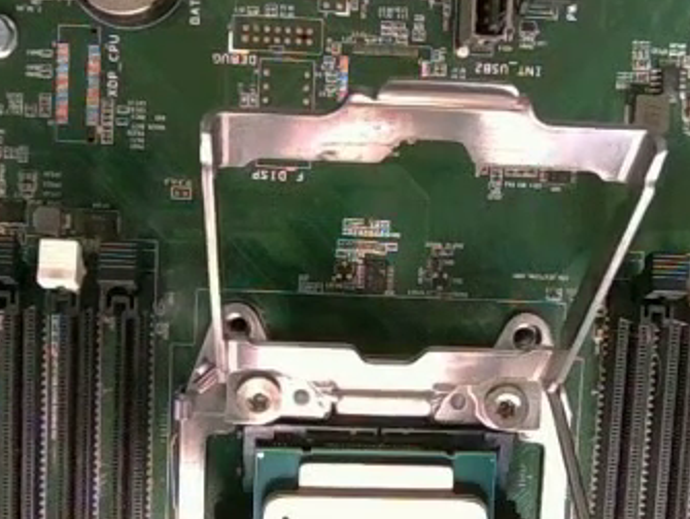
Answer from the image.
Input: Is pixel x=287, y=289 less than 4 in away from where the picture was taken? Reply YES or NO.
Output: NO.
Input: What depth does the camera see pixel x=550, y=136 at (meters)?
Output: About 0.108 m.
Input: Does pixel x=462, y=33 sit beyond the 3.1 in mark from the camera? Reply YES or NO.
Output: YES.
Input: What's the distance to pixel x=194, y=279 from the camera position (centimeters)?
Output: About 15.7 cm.
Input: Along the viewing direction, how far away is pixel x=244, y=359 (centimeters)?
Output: About 15.3 cm.
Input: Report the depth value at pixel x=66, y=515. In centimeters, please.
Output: About 15.6 cm.
